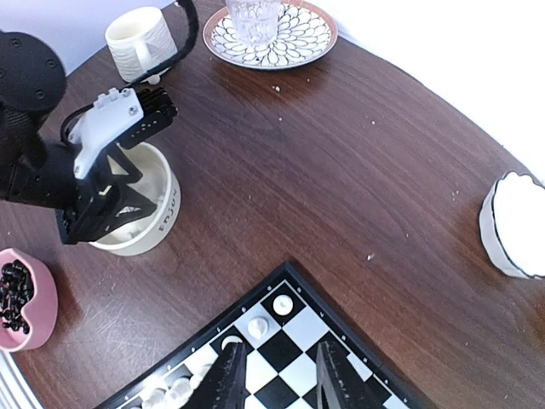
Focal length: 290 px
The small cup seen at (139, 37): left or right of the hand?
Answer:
left
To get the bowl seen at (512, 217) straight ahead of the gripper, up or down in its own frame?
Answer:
In the gripper's own frame, the vertical direction toward the bowl seen at (512, 217) is down.
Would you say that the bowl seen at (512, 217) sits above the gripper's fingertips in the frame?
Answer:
Yes.
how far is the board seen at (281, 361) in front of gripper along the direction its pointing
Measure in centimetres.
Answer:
9.7 cm forward.
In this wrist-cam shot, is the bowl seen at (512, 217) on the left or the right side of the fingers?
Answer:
The answer is right.
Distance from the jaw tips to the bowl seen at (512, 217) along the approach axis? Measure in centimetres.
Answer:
Still 18.7 cm.
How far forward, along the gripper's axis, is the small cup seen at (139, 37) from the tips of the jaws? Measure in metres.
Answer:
0.320 m forward.
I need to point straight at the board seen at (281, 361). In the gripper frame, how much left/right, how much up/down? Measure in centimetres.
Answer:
It's 0.2 cm right and 14.2 cm down in the gripper's frame.
